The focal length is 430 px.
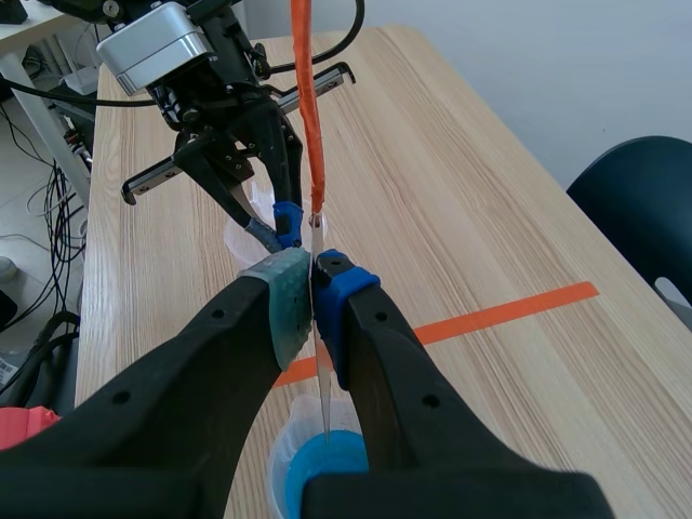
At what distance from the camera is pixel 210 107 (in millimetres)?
239

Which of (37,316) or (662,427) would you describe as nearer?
(662,427)

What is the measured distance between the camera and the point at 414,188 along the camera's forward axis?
1.813ft

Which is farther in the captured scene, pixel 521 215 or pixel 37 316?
pixel 37 316

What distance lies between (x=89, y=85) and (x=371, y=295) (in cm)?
128.1

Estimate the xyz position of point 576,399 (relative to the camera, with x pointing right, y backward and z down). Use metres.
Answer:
(0.208, -0.390, 0.132)

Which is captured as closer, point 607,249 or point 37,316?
point 607,249

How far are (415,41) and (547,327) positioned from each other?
1.998 ft

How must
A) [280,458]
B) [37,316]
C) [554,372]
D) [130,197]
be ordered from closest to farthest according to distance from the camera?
[130,197]
[280,458]
[554,372]
[37,316]

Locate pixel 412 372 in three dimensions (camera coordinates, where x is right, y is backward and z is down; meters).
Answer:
(0.010, -0.073, 0.020)

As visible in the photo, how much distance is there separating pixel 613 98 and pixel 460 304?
27.65 inches

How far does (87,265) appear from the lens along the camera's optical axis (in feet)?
1.521

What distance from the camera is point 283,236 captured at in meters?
0.247

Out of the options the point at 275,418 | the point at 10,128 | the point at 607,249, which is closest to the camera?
the point at 275,418

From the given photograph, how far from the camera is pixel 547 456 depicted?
0.359 metres

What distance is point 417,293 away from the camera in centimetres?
45.5

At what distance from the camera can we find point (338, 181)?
557mm

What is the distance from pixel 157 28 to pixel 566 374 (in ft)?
1.400

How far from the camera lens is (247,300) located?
3.65 inches

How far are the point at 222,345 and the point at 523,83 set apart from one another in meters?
1.043

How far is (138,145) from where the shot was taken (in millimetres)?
589

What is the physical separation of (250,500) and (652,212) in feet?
1.854

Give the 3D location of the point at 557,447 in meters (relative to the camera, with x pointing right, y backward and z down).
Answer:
(0.178, -0.364, 0.165)
